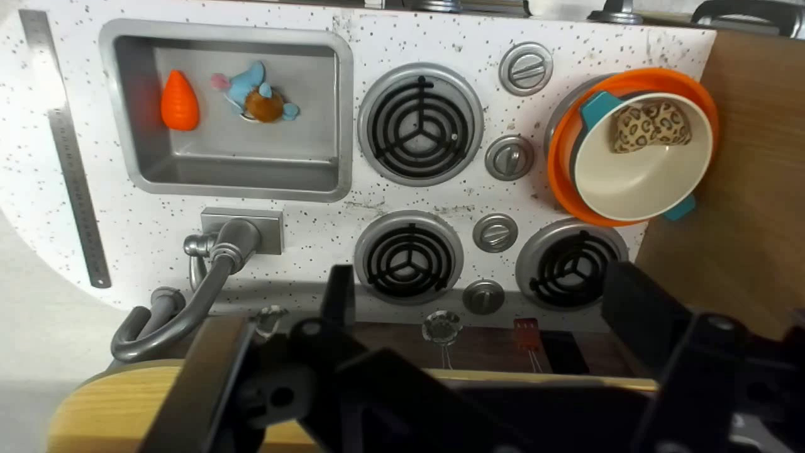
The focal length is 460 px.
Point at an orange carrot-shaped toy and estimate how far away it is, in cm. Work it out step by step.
Position in the image: (180, 104)
Edges: (179, 71), (179, 130)
Span in the image = 130 - 71 = 59 px
Physical span ≈ 6.8 cm
Distance = focal length · physical span / span in the image = 460 · 6.8 / 59 = 53.0 cm
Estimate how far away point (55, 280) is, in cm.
124.8
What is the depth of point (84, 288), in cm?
60.0
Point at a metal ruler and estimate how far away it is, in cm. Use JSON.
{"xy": [75, 182], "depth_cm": 53.3}
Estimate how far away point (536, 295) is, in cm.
58.7
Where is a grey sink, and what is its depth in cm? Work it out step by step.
Position in the image: (346, 114)
Edges: (111, 104), (352, 117)
Span in the image = √((352 - 111)² + (117 - 104)²) = 241 px
Physical span ≈ 25.7 cm
Distance = focal length · physical span / span in the image = 460 · 25.7 / 241 = 49.1 cm
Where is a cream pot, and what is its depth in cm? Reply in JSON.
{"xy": [636, 182], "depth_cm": 48.9}
